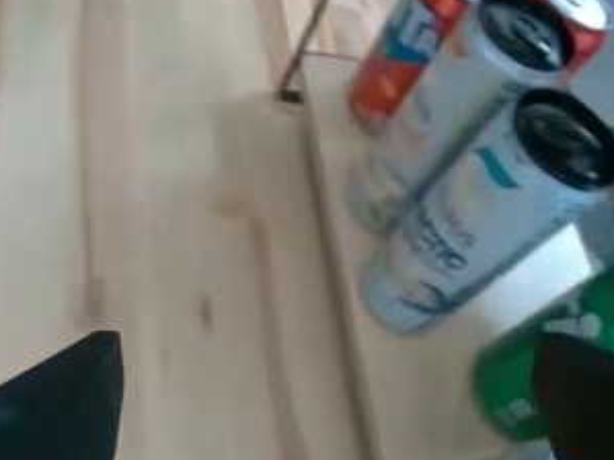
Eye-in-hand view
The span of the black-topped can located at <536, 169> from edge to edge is 2 inches.
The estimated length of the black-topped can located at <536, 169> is 6 inches.
